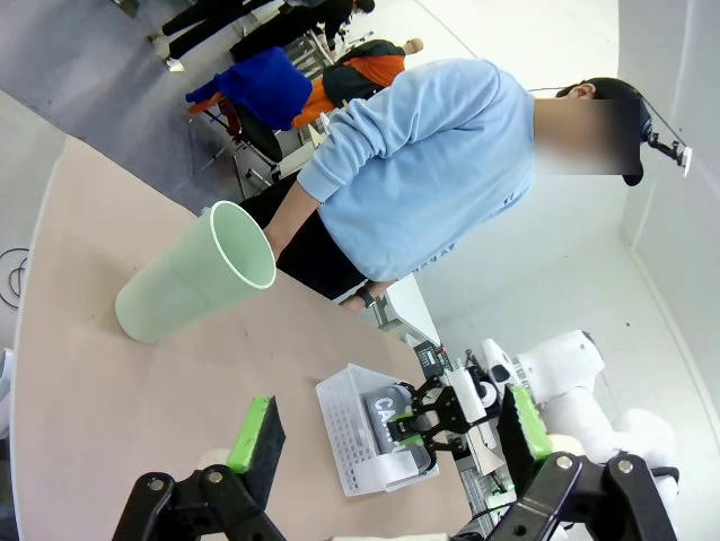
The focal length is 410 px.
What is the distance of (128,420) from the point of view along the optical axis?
1.043ft

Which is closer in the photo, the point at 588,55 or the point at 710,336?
the point at 710,336

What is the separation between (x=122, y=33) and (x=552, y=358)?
113.17 inches

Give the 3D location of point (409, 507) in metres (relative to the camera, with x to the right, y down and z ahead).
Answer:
(0.099, 0.482, 0.731)

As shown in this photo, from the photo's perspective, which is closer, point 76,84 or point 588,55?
point 76,84

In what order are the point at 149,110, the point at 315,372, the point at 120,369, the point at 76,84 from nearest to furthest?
the point at 120,369 → the point at 315,372 → the point at 76,84 → the point at 149,110

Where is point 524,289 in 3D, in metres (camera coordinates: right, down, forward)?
(1.585, 0.175, 3.715)

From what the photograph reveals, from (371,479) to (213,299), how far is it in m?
0.391

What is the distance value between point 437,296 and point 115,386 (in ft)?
12.556

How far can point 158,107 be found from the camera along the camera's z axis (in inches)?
83.49

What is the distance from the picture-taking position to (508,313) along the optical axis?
369.2cm

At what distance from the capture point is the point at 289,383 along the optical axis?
0.598 metres

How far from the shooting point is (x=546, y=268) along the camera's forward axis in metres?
3.706

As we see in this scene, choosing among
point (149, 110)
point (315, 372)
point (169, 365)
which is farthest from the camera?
point (149, 110)

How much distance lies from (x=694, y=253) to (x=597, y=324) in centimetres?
114.4

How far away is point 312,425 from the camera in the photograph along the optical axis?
1.947ft

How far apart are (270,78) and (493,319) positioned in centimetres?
286.0

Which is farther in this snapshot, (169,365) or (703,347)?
(703,347)

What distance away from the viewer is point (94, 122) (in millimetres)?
1563

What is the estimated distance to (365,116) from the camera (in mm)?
732

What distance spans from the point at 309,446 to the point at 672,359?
3556mm

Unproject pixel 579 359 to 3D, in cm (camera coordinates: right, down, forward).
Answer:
(32.8, 13.1, 53.9)

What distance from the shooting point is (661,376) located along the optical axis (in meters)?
2.730
